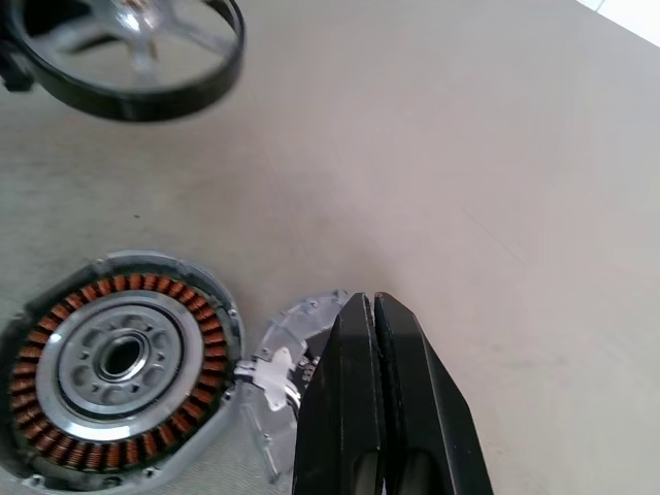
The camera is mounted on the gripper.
Is the camera more than 0.23 meters away from the surface at column 96, row 333? Answer yes or no. no
Find the real distance, not the image one, between the surface at column 374, row 419 and the surface at column 21, row 316. (in meters) 0.148 meters
Say which is more distant from the camera: the surface at column 294, row 245 or the surface at column 93, row 364. the surface at column 294, row 245
